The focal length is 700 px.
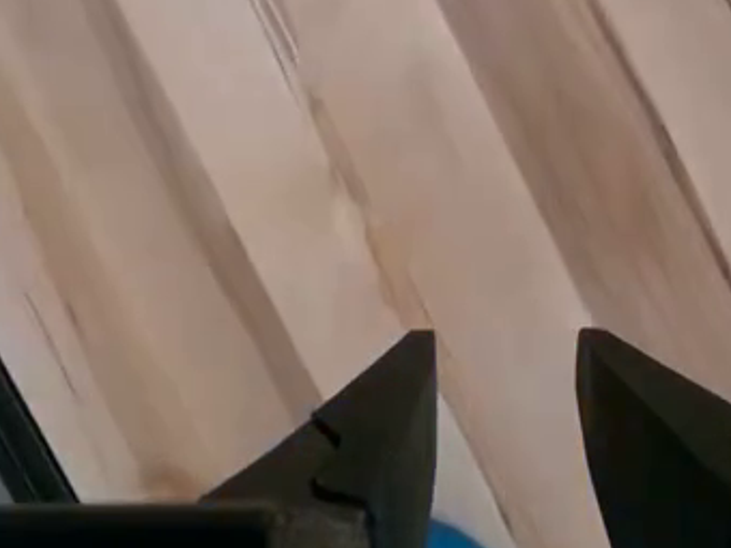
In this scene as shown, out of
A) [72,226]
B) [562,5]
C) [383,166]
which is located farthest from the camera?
[72,226]

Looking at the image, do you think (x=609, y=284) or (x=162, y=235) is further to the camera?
(x=162, y=235)

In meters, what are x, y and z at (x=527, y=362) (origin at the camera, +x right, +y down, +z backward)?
(0.050, 0.027, -0.212)

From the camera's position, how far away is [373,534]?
57mm

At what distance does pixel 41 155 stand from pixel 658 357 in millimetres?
205

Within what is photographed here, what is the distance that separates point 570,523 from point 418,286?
0.09 meters

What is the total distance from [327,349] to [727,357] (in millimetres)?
123

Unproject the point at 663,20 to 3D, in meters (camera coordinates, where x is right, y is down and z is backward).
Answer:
(0.085, -0.072, -0.186)

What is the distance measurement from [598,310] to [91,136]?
16.8 centimetres

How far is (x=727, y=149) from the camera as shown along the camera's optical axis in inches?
7.40

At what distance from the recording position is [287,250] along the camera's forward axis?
223 mm

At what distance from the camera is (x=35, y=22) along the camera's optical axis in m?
0.23

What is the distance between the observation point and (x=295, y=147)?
0.22m

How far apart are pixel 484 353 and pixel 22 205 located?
0.517 feet

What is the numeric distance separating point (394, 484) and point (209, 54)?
18.3 centimetres

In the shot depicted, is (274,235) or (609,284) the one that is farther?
(274,235)

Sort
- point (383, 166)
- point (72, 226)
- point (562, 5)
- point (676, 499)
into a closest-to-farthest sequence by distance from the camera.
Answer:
point (676, 499)
point (562, 5)
point (383, 166)
point (72, 226)

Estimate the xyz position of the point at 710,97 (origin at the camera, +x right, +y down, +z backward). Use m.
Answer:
(0.099, -0.050, -0.187)

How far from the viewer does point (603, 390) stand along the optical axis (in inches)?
3.48

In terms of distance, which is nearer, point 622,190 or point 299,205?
point 622,190

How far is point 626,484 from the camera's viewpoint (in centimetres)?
8.2

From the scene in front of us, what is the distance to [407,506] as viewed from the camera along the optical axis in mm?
73

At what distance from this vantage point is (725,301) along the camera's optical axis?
0.20m
